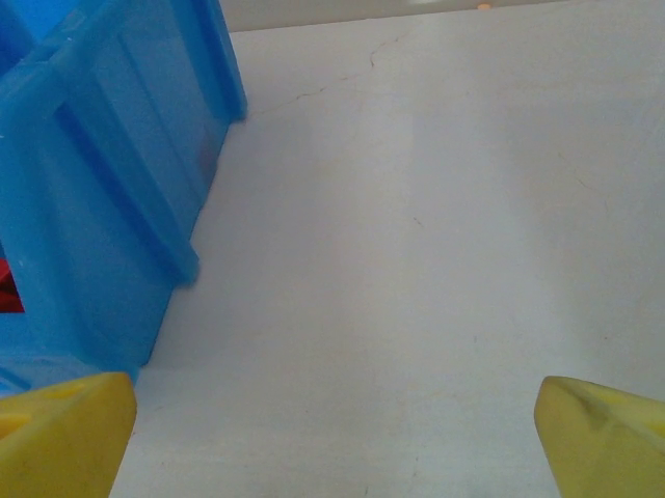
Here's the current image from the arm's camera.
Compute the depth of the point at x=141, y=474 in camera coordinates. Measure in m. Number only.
0.147
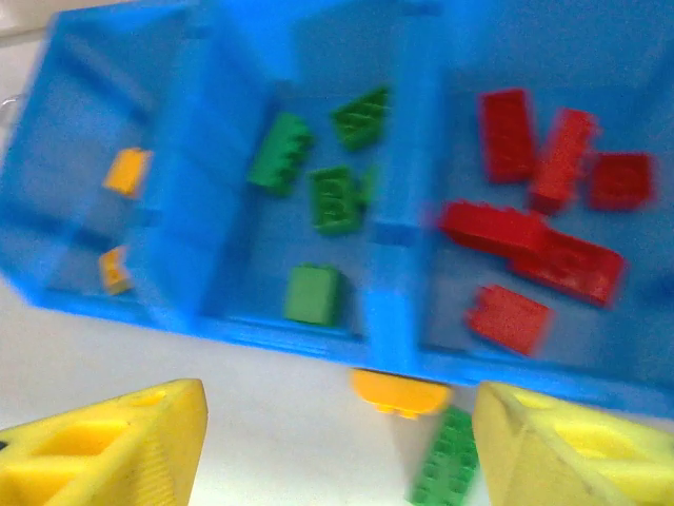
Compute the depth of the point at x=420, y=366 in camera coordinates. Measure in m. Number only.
0.235
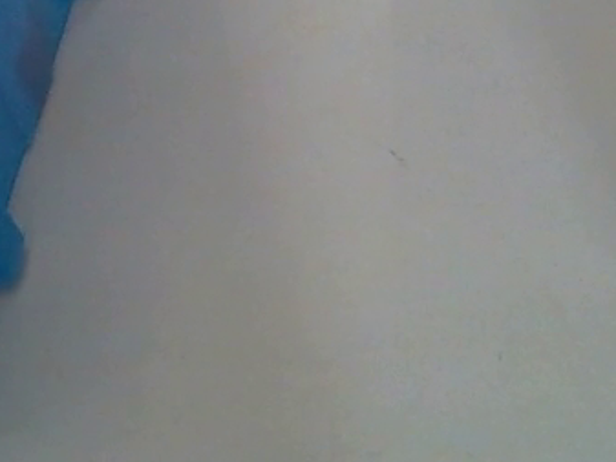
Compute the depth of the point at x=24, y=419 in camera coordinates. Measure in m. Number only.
0.179
